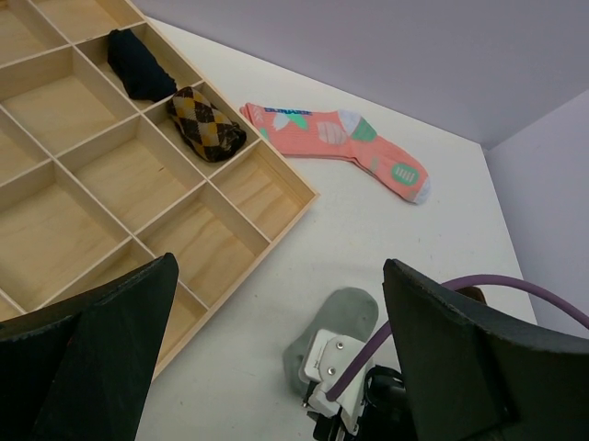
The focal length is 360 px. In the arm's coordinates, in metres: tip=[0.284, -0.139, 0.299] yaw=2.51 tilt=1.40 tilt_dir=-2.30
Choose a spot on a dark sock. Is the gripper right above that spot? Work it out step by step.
Dark sock: pixel (145, 82)
Spot straight below the gripper: (152, 352)
Offset right in the picture: about -0.075 m
Offset up in the picture: about 0.314 m
Picture right, in the arm's axes = (cos(yaw), sin(yaw)) = (cos(2.51), sin(2.51)) = (-0.807, 0.590)
Picture up, in the arm's axes = (-sin(yaw), cos(yaw)) = (-0.590, -0.807)
Move = offset right * picture right + offset up * picture up = -0.075 * (-0.807, 0.590) + 0.314 * (-0.590, -0.807) = (-0.125, -0.298) m
Goal = tip + move = (0.284, -0.139) + (-0.125, -0.298) = (0.159, -0.437) m
Distance to move = sqrt((-0.125)^2 + (-0.298)^2) = 0.323 m
Lined up (within 0.02 m)? 0.323 >= 0.02, so no
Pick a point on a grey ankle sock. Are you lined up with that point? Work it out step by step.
Grey ankle sock: pixel (348, 312)
Spot straight below the gripper: (152, 352)
Offset right in the picture: about 0.247 m
Offset up in the picture: about 0.070 m
Picture right, in the arm's axes = (cos(yaw), sin(yaw)) = (cos(2.51), sin(2.51)) = (-0.807, 0.590)
Picture up, in the arm's axes = (-sin(yaw), cos(yaw)) = (-0.590, -0.807)
Move = offset right * picture right + offset up * picture up = 0.247 * (-0.807, 0.590) + 0.070 * (-0.590, -0.807) = (-0.241, 0.089) m
Goal = tip + move = (0.284, -0.139) + (-0.241, 0.089) = (0.043, -0.050) m
Distance to move = sqrt((-0.241)^2 + 0.089^2) = 0.257 m
Lined up (within 0.02 m)? 0.257 >= 0.02, so no
